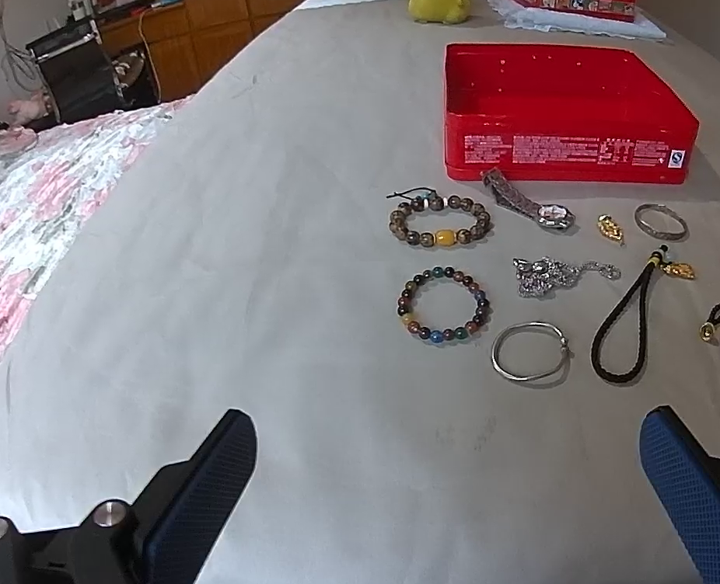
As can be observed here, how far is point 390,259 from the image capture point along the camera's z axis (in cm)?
36.9

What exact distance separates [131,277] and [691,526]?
43.9 cm

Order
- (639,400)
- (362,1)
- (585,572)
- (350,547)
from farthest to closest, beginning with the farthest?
(362,1) → (639,400) → (350,547) → (585,572)

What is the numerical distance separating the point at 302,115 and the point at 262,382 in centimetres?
39.8

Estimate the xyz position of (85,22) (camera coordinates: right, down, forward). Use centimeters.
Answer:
(-141.8, -126.4, 178.6)

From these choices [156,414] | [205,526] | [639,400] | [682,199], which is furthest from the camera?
[682,199]

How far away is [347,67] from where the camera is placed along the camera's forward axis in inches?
27.34

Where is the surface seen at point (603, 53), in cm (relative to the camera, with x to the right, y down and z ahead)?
(30.8, -31.7, 51.0)

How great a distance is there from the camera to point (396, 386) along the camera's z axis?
0.288 metres

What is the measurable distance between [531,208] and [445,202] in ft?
0.245

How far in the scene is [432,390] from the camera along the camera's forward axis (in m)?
0.282

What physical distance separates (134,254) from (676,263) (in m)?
0.480

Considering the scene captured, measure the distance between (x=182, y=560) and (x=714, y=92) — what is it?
84.4 cm

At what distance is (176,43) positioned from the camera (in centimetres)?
232.1

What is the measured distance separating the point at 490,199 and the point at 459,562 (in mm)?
305

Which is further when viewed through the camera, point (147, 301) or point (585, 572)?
point (147, 301)

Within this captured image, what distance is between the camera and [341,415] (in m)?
0.280

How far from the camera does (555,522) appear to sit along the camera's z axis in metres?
0.212

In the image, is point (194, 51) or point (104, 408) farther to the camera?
point (194, 51)

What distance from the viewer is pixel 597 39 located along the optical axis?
2.455 ft

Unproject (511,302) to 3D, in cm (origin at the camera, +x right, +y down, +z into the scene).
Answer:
(10.5, 0.8, 32.0)

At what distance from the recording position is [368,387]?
0.956 ft

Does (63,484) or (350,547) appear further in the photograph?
(63,484)
